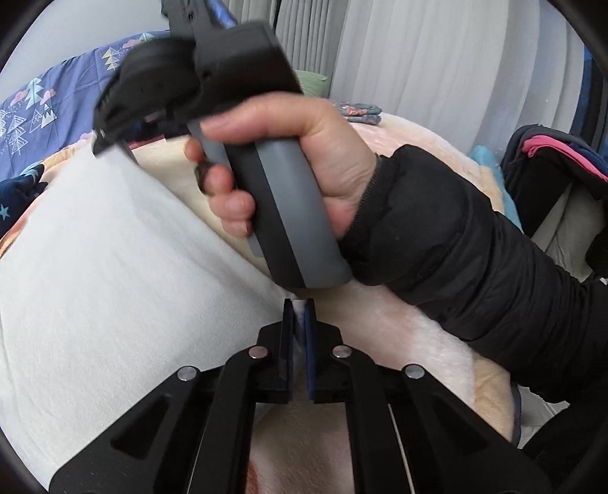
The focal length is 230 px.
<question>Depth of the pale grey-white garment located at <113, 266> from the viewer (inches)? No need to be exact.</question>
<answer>5 inches.</answer>
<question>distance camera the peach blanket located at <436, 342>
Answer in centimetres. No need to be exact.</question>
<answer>14 centimetres or so.</answer>
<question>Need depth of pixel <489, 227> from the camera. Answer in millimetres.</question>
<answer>Depth: 116 millimetres.</answer>
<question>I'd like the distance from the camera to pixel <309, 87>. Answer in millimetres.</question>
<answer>It's roughly 772 millimetres from the lens.</answer>
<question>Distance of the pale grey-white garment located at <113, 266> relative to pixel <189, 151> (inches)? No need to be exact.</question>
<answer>Close to 4 inches.</answer>
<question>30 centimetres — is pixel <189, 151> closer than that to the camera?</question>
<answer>Yes</answer>
